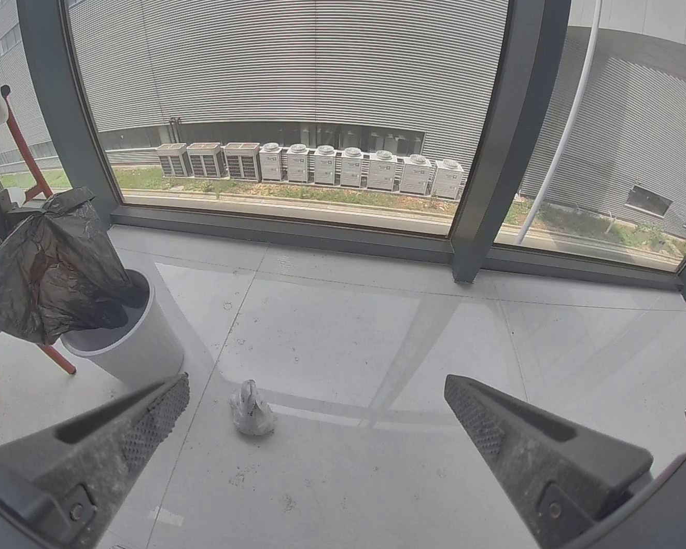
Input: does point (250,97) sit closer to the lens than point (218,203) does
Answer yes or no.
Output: yes
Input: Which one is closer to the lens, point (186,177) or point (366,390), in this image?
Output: point (366,390)
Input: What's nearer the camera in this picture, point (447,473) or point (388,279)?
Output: point (447,473)
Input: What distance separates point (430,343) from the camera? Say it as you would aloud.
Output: six hundred ninety-eight millimetres
